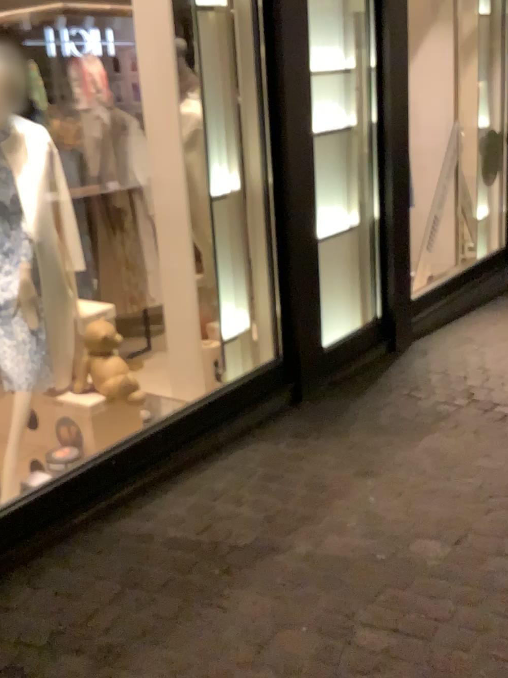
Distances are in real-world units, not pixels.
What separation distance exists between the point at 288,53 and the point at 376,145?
3.52ft

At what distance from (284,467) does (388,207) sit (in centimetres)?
189

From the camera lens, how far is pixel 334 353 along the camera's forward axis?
4.40 meters

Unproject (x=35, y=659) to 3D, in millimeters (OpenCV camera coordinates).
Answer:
(-570, 836, 2165)

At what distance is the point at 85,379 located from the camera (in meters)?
3.65

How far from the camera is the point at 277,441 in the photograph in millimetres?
3535

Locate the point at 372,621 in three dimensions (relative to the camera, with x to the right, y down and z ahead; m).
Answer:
(0.32, 0.77, 2.30)

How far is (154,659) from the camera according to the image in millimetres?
2156

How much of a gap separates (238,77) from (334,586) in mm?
2307

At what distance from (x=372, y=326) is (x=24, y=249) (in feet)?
7.00

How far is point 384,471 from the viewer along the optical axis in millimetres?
3209

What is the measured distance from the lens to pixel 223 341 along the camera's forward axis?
4.18m

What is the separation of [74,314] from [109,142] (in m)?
1.51

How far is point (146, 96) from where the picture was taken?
3.96 metres

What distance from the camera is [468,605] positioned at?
235cm

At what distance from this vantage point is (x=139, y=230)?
16.0 feet

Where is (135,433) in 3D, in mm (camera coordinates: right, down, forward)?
(-459, 366, 3191)

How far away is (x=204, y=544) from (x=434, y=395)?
1710 millimetres
